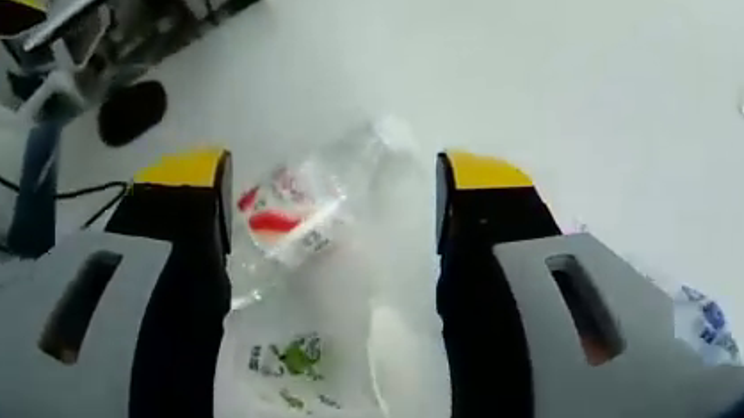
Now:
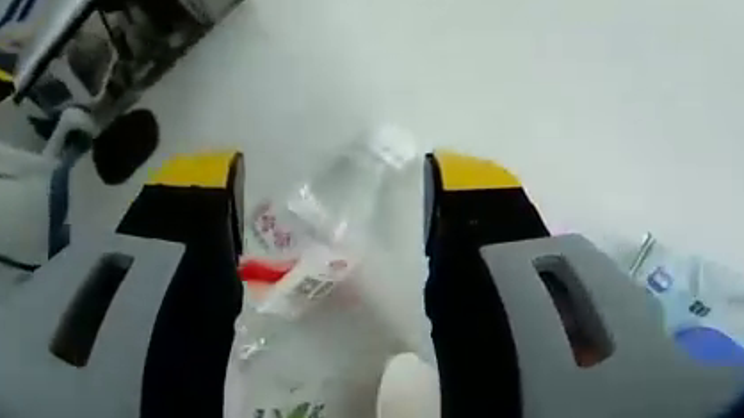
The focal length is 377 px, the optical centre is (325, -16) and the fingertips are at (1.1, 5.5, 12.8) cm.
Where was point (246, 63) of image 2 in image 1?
[254, 56]
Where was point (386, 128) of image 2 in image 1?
[386, 118]
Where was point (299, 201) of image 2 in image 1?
[311, 167]
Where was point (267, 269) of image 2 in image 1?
[282, 219]
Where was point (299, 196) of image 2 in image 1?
[310, 163]
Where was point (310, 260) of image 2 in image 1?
[317, 218]
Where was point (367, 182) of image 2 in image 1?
[368, 159]
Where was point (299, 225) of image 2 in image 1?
[312, 186]
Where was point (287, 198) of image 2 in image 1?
[300, 163]
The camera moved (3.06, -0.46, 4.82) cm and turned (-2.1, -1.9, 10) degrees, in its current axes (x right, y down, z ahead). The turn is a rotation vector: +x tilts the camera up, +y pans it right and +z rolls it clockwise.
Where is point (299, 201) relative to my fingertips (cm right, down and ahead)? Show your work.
In image 1: (311, 167)
Lens distortion: too large to triangulate
Estimated depth ≈ 15.9 cm
Right of the camera ≈ -1.2 cm
Down from the camera ≈ 10.5 cm
From the fingertips = (right, down, depth) − fingertips = (-1.2, 10.5, 15.9) − (1.1, 5.5, 12.8) = (-2.3, 5.0, 3.1) cm
Between the fingers? no
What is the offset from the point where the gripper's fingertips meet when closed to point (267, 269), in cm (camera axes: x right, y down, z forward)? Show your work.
In image 1: (282, 219)
Lens distortion: too large to triangulate
Estimated depth ≈ 13.5 cm
Right of the camera ≈ -2.6 cm
Down from the camera ≈ 13.1 cm
From the fingertips = (right, down, depth) − fingertips = (-2.6, 13.1, 13.5) − (1.1, 5.5, 12.8) = (-3.7, 7.6, 0.7) cm
Between the fingers? no
